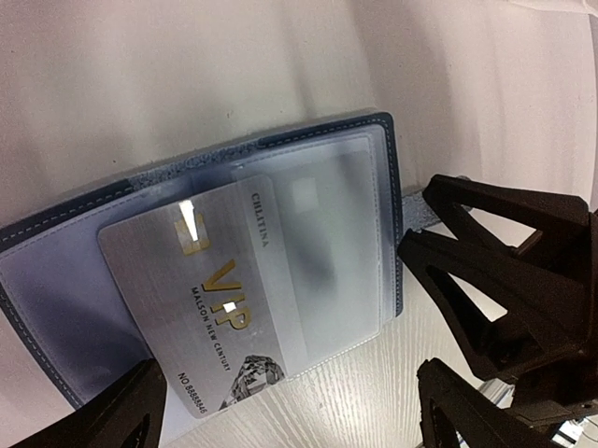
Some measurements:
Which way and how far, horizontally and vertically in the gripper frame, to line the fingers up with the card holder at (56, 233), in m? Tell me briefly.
Shift 0.070 metres to the left and 0.050 metres up.
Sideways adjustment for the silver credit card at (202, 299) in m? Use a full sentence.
The lateral shift required before the jaws line up with the silver credit card at (202, 299) is 0.029 metres to the left.
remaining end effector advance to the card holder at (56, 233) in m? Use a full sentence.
The along-axis distance from the fingertips to the card holder at (56, 233) works out to 0.007 metres.
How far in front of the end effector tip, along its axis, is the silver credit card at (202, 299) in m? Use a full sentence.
The remaining forward travel before the fingers are even with the silver credit card at (202, 299) is 0.019 metres.
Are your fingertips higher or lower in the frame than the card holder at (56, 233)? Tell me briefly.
The fingertips are lower in the frame.
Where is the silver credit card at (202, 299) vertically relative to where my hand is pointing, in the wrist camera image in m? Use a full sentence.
The gripper's vertical error to the silver credit card at (202, 299), expressed in its own frame, is 0.019 metres up.
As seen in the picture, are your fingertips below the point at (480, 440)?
No.
